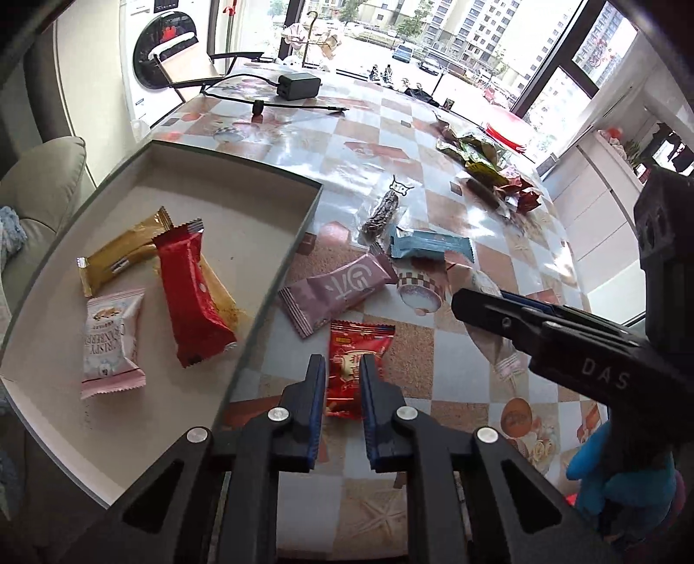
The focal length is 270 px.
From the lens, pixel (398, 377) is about 8 in away.
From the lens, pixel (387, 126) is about 14 in away.
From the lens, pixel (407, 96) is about 18 in away.
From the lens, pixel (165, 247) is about 6 in away.
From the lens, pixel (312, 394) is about 3 in away.
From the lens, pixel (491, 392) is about 8 in away.
